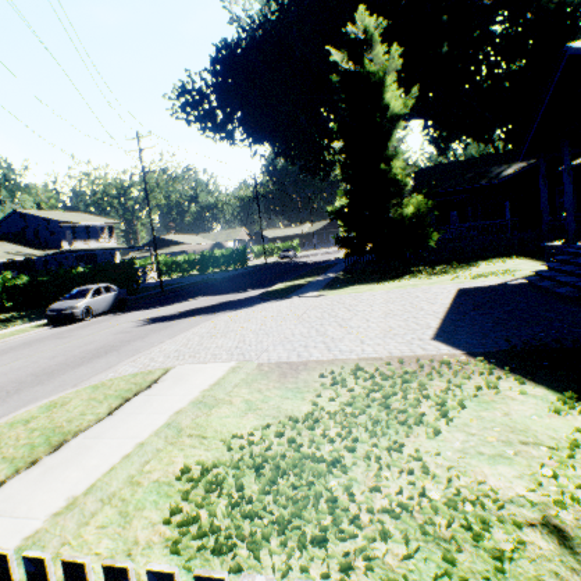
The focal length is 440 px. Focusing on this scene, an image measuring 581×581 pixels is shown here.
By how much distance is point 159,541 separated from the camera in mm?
3774

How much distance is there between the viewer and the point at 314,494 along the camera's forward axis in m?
4.22

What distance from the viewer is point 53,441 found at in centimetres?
595

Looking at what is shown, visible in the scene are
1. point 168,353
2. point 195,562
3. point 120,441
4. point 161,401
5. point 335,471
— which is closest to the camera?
point 195,562

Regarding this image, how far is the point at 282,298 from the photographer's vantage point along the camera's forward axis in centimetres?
1955

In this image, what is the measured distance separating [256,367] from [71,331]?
12.2m

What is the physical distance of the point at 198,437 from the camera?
5.88 m

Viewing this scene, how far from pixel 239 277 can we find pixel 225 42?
24.4 metres

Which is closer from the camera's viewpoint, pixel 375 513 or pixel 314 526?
pixel 314 526

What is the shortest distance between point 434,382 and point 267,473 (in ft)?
11.8

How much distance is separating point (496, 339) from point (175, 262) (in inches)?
2220

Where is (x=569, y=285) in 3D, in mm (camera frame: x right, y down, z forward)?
(7575, -109, 13068)

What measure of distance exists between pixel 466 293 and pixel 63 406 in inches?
494

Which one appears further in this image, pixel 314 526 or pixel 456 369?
pixel 456 369

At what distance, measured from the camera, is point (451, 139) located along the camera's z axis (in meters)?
53.8

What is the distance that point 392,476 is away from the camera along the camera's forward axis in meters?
4.48

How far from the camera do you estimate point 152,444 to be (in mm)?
5581

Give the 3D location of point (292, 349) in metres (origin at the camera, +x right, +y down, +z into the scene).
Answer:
(0.01, 1.37, 10.24)

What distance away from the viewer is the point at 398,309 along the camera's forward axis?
13.9m

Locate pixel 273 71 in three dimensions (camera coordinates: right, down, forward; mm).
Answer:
(-1845, -20765, 42768)

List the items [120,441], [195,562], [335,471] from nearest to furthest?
[195,562] → [335,471] → [120,441]

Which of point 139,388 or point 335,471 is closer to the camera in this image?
point 335,471

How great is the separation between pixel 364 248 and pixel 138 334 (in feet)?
44.3
